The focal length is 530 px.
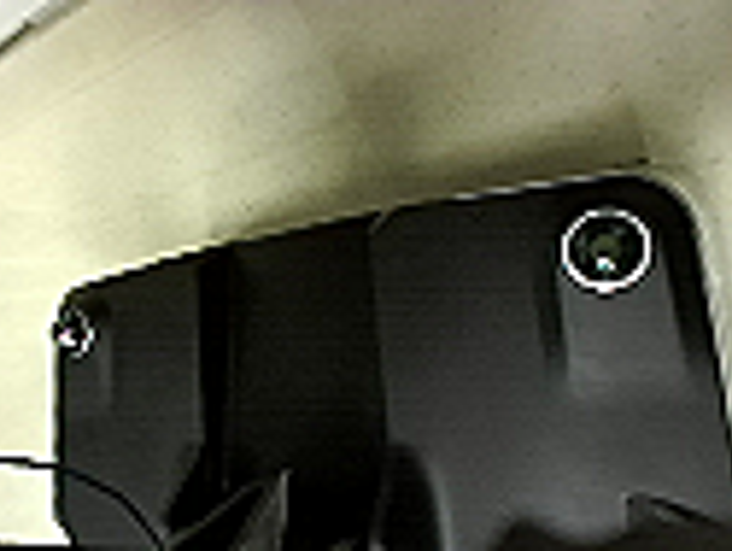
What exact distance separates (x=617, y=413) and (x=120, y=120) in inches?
37.71

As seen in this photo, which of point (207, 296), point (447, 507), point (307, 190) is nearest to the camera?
point (447, 507)

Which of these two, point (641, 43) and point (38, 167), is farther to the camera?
point (38, 167)

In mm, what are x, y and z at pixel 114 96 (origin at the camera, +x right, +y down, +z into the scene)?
(-463, -330, 981)

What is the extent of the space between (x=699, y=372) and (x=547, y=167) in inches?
14.83

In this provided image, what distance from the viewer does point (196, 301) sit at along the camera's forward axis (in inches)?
20.82

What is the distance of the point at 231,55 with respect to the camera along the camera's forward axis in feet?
2.836

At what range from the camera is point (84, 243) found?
1029 millimetres

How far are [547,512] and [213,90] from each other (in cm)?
79.4

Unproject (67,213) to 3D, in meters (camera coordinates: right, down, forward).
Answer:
(-0.587, -0.121, 1.051)

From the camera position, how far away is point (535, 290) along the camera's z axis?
1.241 feet

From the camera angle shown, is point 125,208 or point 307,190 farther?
point 125,208

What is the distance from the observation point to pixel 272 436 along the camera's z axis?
0.502 m

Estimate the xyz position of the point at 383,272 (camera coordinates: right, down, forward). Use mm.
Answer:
(15, -2, 437)

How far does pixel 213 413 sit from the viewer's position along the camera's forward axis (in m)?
0.518

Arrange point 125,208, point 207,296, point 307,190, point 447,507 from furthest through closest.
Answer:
1. point 125,208
2. point 307,190
3. point 207,296
4. point 447,507

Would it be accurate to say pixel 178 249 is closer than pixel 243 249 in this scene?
No

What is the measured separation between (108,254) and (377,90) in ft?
1.958

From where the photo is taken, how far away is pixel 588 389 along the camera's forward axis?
1.171 feet

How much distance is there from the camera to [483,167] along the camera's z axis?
2.278 ft

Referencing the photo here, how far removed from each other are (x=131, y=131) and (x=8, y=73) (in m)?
0.398

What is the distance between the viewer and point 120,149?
0.979 m

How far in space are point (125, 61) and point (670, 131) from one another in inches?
35.10
